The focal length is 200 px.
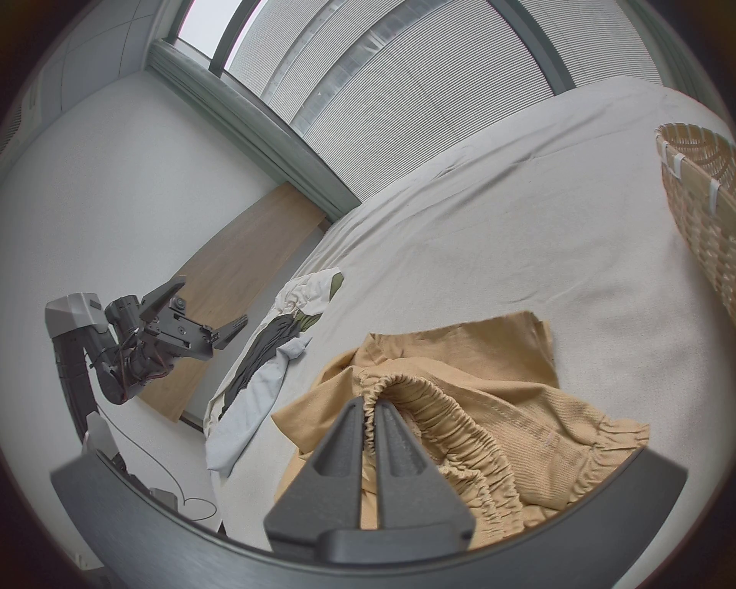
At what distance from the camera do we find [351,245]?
0.613 meters

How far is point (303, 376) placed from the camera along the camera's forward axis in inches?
13.14

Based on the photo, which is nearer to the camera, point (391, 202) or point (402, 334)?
point (402, 334)

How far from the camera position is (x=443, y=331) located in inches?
6.16

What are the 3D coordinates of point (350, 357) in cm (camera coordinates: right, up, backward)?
(-1.8, -7.1, -22.1)

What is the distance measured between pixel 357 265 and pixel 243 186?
116.6 centimetres

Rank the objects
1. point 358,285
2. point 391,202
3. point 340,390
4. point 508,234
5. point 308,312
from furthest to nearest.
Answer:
1. point 391,202
2. point 308,312
3. point 358,285
4. point 508,234
5. point 340,390

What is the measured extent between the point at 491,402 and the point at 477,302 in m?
0.116

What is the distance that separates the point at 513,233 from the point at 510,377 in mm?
183

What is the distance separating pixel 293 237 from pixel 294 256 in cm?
12.2

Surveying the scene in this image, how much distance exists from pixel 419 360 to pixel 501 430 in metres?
0.076

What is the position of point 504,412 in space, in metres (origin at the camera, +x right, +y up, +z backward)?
(0.078, -0.066, -0.089)

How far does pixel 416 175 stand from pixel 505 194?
0.639 meters

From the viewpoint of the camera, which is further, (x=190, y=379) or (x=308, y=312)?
(x=190, y=379)

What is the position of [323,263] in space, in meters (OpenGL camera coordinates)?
(-0.175, 0.128, -0.778)

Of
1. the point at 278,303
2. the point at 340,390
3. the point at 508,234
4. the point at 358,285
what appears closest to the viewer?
the point at 340,390

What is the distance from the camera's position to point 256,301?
0.949 m

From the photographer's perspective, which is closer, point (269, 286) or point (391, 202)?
point (391, 202)

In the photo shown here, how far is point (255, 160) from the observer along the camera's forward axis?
112.9 centimetres

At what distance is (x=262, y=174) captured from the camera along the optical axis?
3.877 feet

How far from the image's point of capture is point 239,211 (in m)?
1.032

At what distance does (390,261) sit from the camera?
380 mm

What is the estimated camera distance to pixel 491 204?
26.4cm
